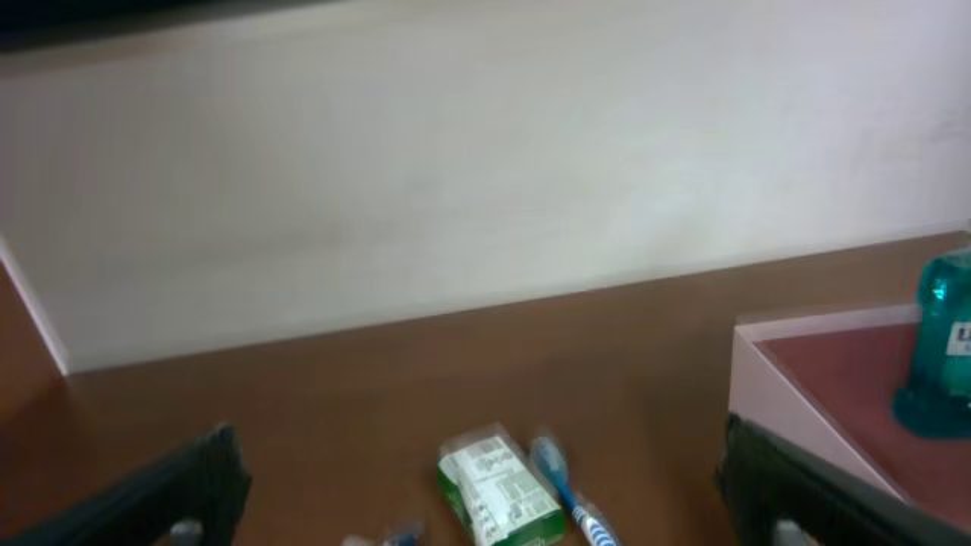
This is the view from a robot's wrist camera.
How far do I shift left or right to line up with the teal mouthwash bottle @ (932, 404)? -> 30.9 cm right.
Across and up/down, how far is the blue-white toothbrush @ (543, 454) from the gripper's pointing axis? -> 4.2 cm right and 20.6 cm down.
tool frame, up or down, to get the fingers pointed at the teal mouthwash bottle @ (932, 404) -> Down.
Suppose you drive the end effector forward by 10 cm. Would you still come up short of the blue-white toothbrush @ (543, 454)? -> Yes.
